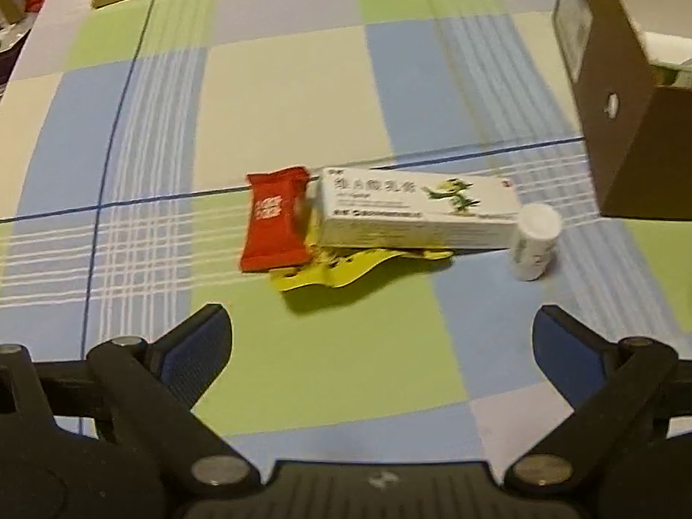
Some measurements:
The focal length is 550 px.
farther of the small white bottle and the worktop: worktop
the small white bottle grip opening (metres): 0.027
